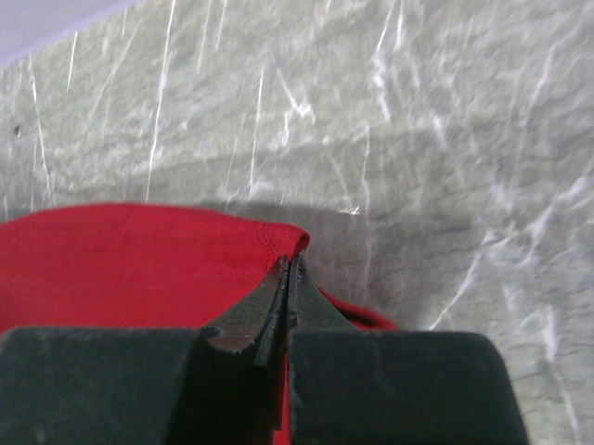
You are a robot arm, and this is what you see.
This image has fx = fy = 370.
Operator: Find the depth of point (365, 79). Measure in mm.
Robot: Around 253 mm
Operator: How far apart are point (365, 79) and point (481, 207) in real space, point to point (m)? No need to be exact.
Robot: Around 0.12 m
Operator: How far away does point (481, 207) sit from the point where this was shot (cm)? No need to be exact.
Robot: Around 22 cm
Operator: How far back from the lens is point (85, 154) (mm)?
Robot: Around 391 mm
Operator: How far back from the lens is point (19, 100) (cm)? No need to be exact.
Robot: Around 45 cm
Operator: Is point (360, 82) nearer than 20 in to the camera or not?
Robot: Yes
